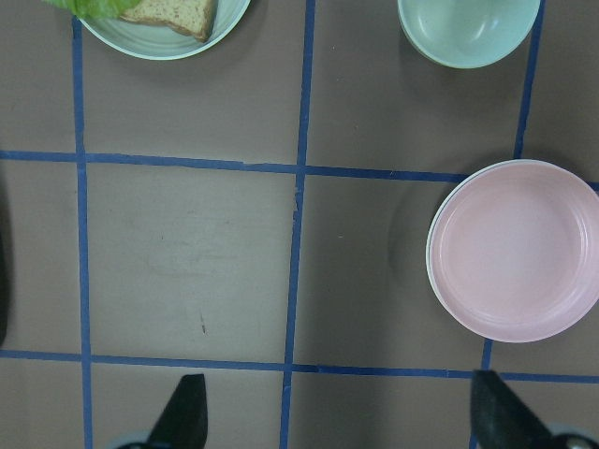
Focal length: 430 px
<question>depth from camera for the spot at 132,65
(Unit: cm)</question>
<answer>Roughly 46.6cm</answer>
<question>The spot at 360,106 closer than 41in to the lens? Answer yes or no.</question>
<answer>Yes</answer>
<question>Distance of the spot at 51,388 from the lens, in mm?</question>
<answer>Roughly 531mm</answer>
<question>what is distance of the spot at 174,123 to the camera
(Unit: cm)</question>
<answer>Roughly 47.8cm</answer>
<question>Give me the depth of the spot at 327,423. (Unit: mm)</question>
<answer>Roughly 547mm</answer>
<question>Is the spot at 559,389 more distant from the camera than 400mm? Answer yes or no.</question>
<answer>Yes</answer>
